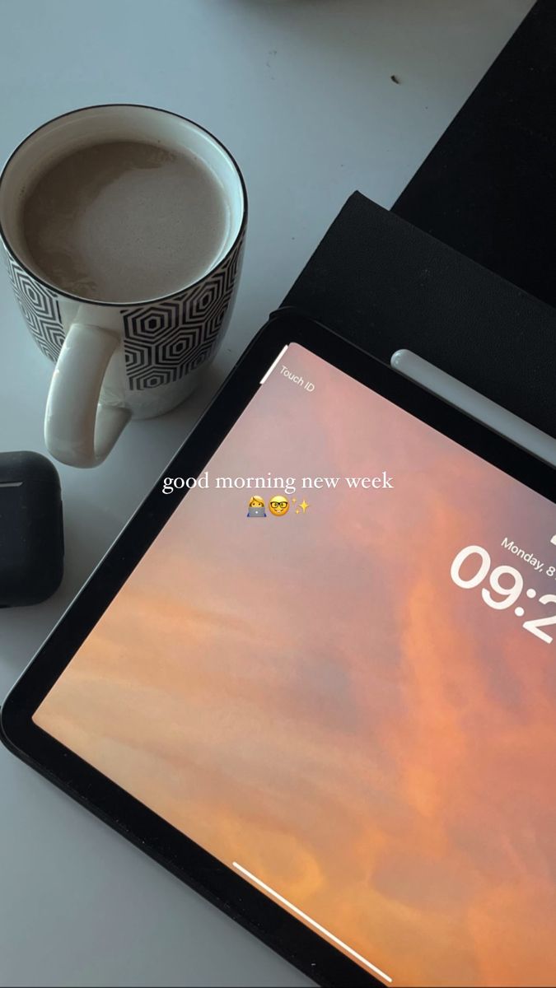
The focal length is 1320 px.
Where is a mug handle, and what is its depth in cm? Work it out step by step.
Location: (80, 399)
Endpoints: (78, 465), (87, 323)
Apparent size = √((87 - 78)² + (465 - 323)²) = 142 px
Actual size ≈ 5.0 cm
Depth = focal length · actual size / apparent size = 1320 · 5.0 / 142 = 46.5 cm
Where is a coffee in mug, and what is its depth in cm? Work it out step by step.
Location: (124, 221)
Endpoints: (24, 229), (227, 213)
Apparent size = √((227 - 24)² + (229 - 213)²) = 204 px
Actual size ≈ 7.6 cm
Depth = focal length · actual size / apparent size = 1320 · 7.6 / 204 = 49.2 cm
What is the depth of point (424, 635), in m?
0.490
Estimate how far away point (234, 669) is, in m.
0.484
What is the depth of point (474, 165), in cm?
57.2
